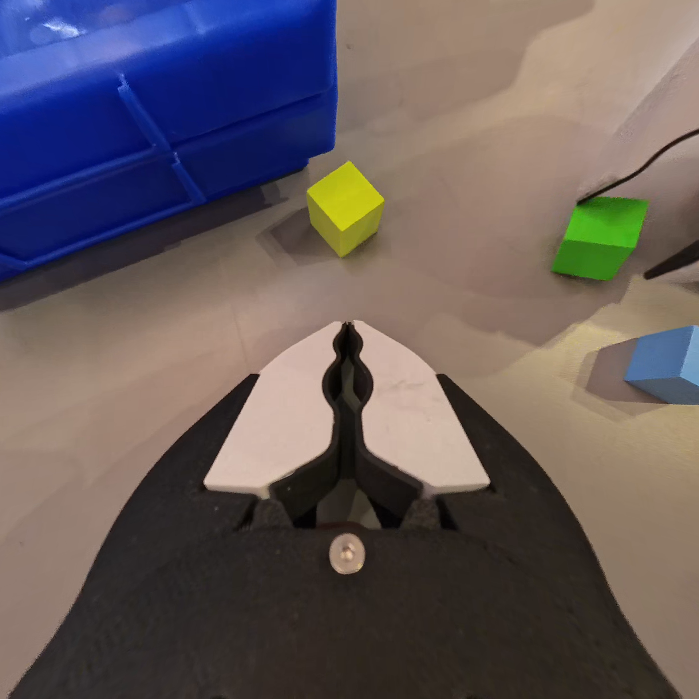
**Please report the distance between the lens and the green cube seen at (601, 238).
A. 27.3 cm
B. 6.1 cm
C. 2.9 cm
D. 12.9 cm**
D

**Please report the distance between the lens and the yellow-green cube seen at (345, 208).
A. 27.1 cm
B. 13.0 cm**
B

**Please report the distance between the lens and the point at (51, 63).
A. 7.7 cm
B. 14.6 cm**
A

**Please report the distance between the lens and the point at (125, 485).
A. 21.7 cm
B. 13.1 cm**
B

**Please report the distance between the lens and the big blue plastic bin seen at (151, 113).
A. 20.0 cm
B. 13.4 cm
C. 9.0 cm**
C

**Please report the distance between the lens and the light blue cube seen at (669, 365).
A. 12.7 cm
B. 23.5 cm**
A

